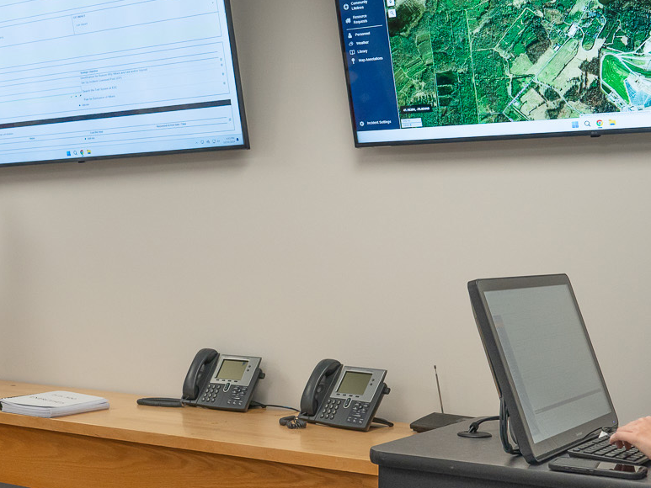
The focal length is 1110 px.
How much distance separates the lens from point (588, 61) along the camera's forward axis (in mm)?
2988

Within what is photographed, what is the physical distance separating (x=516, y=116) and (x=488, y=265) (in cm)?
45

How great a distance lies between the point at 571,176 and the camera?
3.17 meters

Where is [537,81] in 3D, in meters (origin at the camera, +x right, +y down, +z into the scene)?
(0.55, -0.43, 3.06)

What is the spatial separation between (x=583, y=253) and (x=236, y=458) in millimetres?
1095

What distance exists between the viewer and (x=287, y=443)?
9.77 ft

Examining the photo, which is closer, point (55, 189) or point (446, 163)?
point (446, 163)

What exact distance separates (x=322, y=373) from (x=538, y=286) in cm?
112

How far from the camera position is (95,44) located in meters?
3.67

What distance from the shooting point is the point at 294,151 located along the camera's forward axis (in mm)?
3580

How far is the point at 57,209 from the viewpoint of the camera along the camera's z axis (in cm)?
407

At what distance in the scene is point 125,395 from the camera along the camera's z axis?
3852 millimetres

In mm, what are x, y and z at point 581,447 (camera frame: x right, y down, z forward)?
(459, 374, 2128)

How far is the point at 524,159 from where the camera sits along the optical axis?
3233mm

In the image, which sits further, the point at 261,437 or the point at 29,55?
the point at 29,55

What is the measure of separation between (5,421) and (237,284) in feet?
2.90

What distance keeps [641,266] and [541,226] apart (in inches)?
11.1

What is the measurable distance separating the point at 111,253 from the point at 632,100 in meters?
1.86

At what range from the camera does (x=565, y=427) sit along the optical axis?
2197 mm

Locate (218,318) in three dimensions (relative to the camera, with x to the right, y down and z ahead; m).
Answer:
(-0.36, 0.25, 3.72)
